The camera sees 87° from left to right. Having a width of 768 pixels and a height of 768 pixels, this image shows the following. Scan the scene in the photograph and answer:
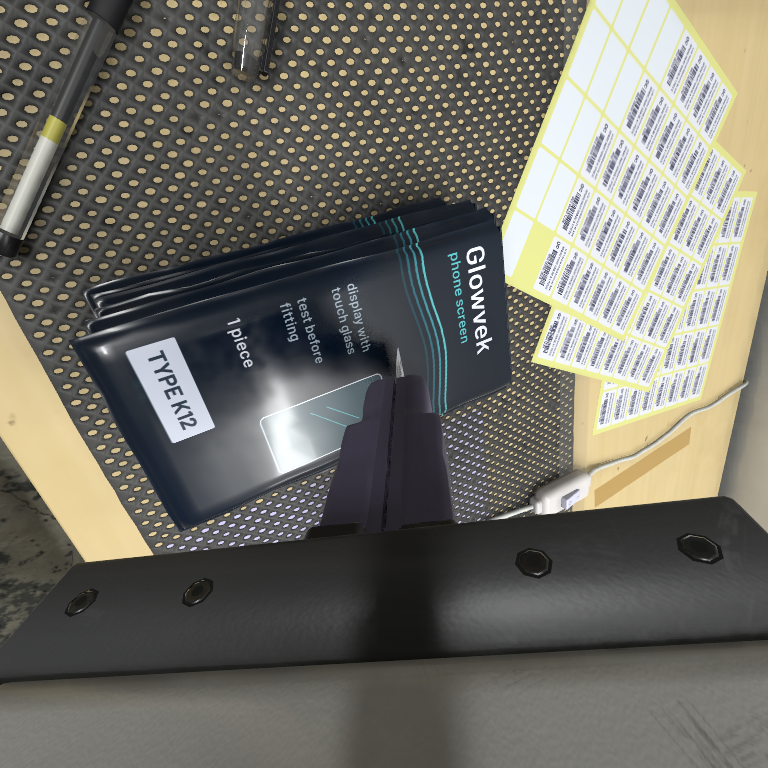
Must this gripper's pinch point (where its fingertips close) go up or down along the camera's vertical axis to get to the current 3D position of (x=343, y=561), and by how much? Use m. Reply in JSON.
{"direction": "down", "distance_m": 0.021}

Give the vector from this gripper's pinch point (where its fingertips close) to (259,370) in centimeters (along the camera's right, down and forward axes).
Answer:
(-5.6, -1.2, 0.7)

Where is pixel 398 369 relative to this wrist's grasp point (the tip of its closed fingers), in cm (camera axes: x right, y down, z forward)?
(0.0, -1.2, 1.0)

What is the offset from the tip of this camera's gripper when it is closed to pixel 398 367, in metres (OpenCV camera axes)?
(0.000, -0.013, 0.011)

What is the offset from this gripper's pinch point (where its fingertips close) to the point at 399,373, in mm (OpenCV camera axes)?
(0, -10, 12)

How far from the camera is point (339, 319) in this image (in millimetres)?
168

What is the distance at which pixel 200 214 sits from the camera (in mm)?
180

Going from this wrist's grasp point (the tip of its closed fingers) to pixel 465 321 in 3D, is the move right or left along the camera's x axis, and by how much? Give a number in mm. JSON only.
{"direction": "right", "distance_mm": 34}

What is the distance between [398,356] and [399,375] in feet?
0.038

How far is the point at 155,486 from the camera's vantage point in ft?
0.526

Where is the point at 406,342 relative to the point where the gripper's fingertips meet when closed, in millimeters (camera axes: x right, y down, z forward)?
(4, -25, 33)

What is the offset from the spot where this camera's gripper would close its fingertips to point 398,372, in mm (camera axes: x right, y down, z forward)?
(0, -11, 8)

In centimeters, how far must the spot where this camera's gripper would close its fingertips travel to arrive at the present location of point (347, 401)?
3.7

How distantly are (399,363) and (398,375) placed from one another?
0.013 m

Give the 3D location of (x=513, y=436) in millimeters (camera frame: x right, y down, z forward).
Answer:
(103, 42, 317)

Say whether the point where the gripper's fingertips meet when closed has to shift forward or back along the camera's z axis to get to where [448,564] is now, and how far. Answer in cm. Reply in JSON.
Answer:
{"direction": "back", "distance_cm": 9.5}

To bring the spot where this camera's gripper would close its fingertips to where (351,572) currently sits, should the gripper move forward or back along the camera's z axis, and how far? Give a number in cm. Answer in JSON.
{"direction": "back", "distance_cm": 9.3}

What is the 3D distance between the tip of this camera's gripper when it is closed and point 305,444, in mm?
54

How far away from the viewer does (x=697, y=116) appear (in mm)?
296
